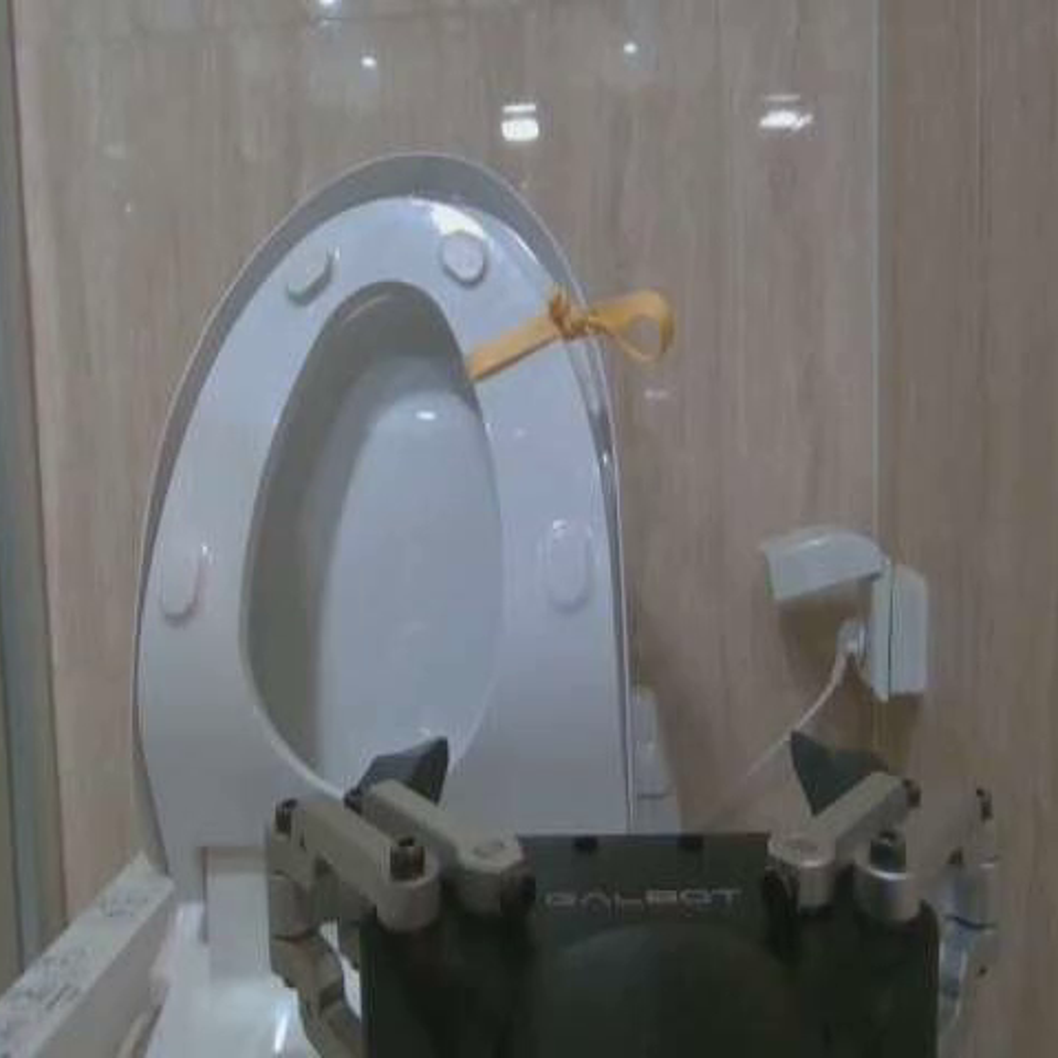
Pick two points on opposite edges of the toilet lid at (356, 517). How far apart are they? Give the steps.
Physical size: about 36.6 cm
Edge pixels: (149, 529), (614, 504)
Size in the image = sqrt((614 - 149)^2 + (529 - 504)^2) = 466 px
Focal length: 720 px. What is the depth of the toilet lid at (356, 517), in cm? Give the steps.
Depth = focal length * physical size / size in the image = 720 * 36.6 / 466 = 56.5 cm
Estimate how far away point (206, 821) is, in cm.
53.7
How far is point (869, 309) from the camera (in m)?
0.84
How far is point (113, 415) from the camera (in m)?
0.87
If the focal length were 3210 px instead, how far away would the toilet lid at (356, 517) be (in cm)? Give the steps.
Depth = focal length * physical size / size in the image = 3210 * 36.6 / 466 = 252.1 cm
